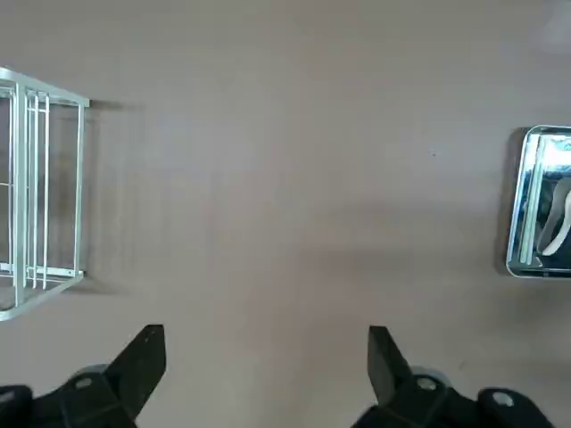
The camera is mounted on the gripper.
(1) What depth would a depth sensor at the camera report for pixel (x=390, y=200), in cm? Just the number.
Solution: 60.6
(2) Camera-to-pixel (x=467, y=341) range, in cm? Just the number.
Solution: 63.9
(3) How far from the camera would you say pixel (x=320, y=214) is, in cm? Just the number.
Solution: 60.8
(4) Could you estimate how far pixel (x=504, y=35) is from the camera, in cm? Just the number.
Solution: 57.5
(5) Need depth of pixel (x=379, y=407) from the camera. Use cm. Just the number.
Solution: 8.5
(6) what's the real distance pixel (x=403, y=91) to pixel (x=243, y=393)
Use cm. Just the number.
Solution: 61.6
